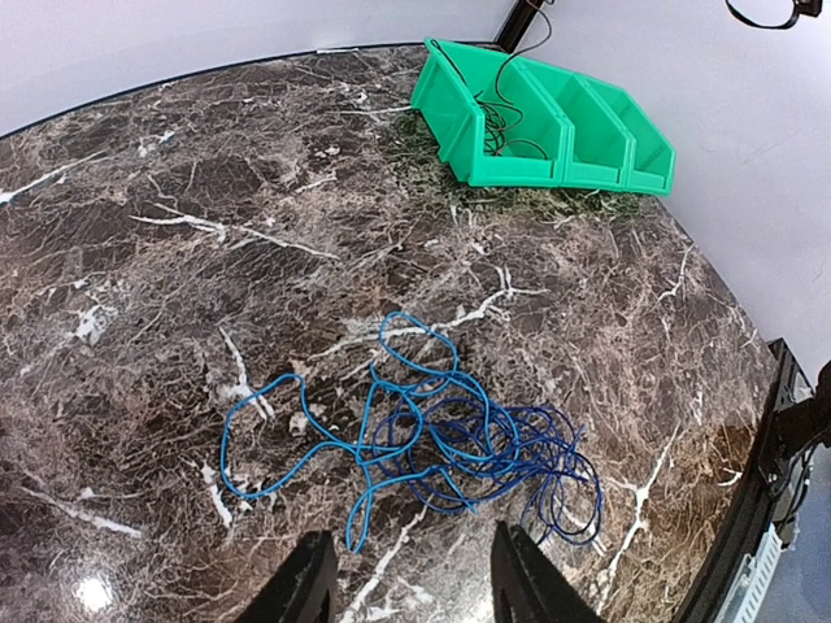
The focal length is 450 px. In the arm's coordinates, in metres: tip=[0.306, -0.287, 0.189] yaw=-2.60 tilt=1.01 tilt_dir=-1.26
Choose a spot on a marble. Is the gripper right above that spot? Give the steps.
Marble: at (214, 232)
Spot straight below the gripper: (310, 553)
Error right in the image ≈ -0.095 m
Error up in the image ≈ 0.216 m
Image right, in the arm's axes = (cos(yaw), sin(yaw)) = (cos(-2.60), sin(-2.60)) = (-0.857, -0.516)
Image up, in the arm's axes = (-sin(yaw), cos(yaw)) = (0.516, -0.857)
Move = error right × image right + error up × image up = -0.095 × (-0.857, -0.516) + 0.216 × (0.516, -0.857) = (0.193, -0.136) m
New position = tip + move = (0.306, -0.287) + (0.193, -0.136) = (0.499, -0.423) m
Distance to move = √(0.193² + (-0.136)²) = 0.236 m
Lined up (within 0.02 m)? 0.236 ≥ 0.02, so no
